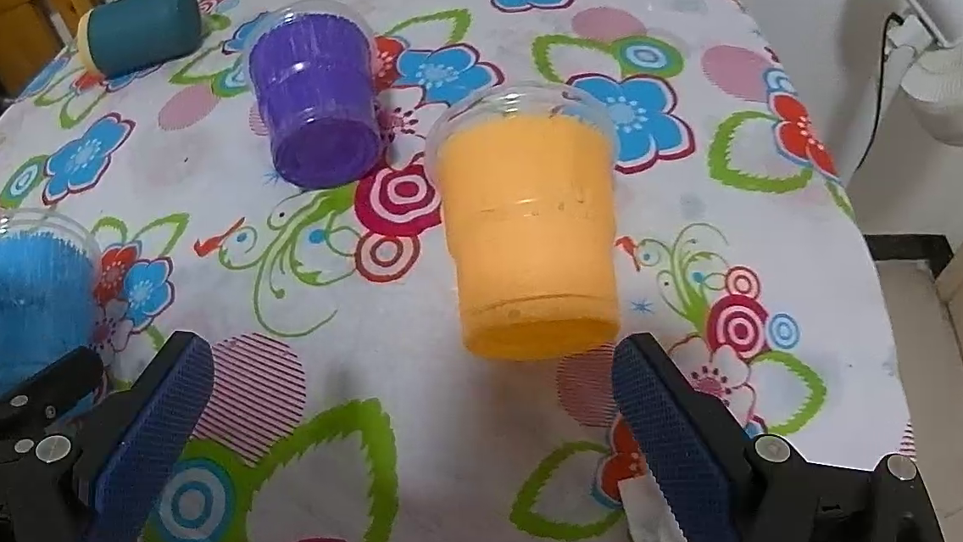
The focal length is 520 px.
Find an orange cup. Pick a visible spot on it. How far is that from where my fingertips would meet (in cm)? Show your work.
Where the fingertips would meet: at (415, 338), depth ≈ 12.9 cm
Orange cup: at (526, 220), depth ≈ 16.0 cm
Forward = object depth - fingertip depth = 16.0 - 12.9 = 3.1 cm
Right of the fingertips ≈ 3.5 cm
Down from the fingertips ≈ -2.8 cm
Total distance = √(forward² + right² + down²) = √(3.1² + 3.5² + (-2.8)²) = 5.4 cm
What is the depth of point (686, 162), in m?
0.239
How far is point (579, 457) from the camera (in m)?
0.157
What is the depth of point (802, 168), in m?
0.221
